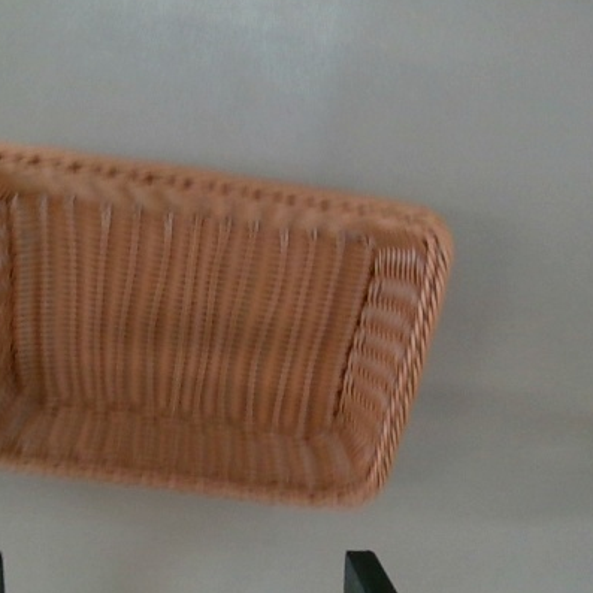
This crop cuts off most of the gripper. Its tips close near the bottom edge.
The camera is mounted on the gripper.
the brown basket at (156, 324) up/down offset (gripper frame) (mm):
up by 52
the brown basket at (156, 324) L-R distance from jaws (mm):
left by 35
